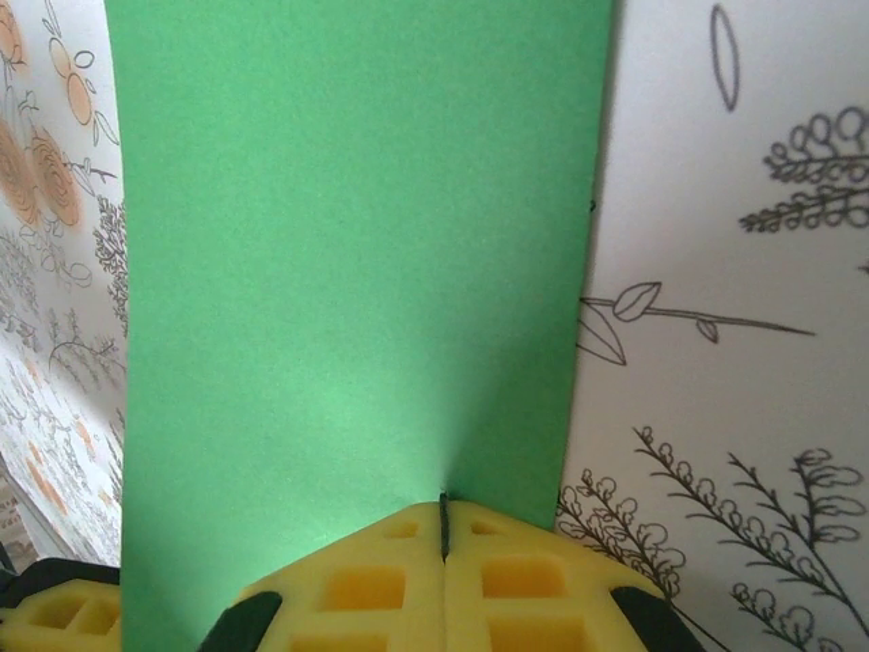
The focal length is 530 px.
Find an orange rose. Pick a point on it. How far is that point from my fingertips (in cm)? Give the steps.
Where the fingertips would meet: pixel (445, 527), depth ~ 9.3 cm
Orange rose: pixel (56, 182), depth ~ 15.8 cm
Forward = object depth - fingertip depth = 15.8 - 9.3 = 6.5 cm
Right of the fingertips ~ -11.6 cm
Down from the fingertips ~ -7.9 cm
Distance = sqrt(forward**2 + right**2 + down**2) = sqrt(6.5**2 + (-11.6)**2 + (-7.9)**2) = 15.5 cm
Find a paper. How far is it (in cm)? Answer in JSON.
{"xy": [716, 469], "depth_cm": 6.0}
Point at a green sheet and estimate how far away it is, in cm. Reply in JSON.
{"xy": [357, 177], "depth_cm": 7.8}
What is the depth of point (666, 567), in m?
0.069
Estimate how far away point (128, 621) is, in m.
0.139
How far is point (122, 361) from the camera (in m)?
0.178
